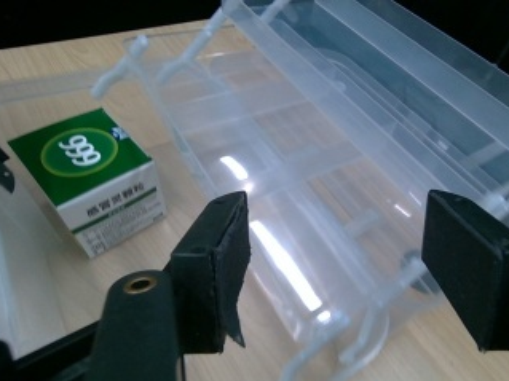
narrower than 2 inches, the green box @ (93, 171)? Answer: No
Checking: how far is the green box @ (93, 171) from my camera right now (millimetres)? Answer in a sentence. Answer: The green box @ (93, 171) sits 264 millimetres from the camera.
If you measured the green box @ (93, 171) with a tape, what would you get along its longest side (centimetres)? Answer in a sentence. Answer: Measured end to end, the green box @ (93, 171) is approximately 11.1 centimetres.
